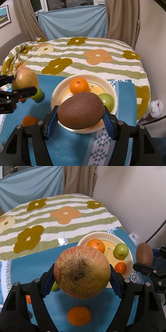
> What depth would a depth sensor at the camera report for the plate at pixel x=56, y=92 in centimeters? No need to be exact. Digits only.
25
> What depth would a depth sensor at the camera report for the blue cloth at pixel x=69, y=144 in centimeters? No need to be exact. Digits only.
17
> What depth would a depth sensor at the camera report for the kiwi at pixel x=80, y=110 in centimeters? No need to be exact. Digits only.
9
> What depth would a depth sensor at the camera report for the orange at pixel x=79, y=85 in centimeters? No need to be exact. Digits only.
23
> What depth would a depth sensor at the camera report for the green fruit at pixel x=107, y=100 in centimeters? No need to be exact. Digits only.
19
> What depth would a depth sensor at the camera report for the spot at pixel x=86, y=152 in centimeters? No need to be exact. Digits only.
15
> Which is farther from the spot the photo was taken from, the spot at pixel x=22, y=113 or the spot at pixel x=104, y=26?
spot at pixel x=104, y=26
